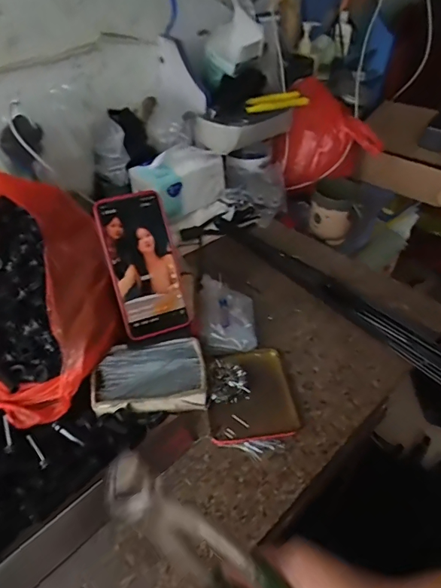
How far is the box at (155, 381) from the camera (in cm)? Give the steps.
Opposite edges: (91, 383), (206, 372)
True size across the line of sight ≈ 13.4 cm
Apparent size = sqrt((206 - 91)^2 + (383 - 372)^2) = 116 px
Focal length ≈ 420 px
Depth = focal length * true size / apparent size = 420 * 13.4 / 116 = 48.5 cm
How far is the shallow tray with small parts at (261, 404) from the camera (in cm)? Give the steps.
Opposite edges: (254, 350), (254, 441)
True size across the line of sight ≈ 10.9 cm
Apparent size = 441 - 350 = 91 px
Depth = focal length * true size / apparent size = 420 * 10.9 / 91 = 50.3 cm
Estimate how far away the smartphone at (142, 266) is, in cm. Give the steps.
Opposite edges: (126, 194), (167, 332)
True size across the line of sight ≈ 16.7 cm
Apparent size = sqrt((167 - 126)^2 + (332 - 194)^2) = 144 px
Depth = focal length * true size / apparent size = 420 * 16.7 / 144 = 48.7 cm
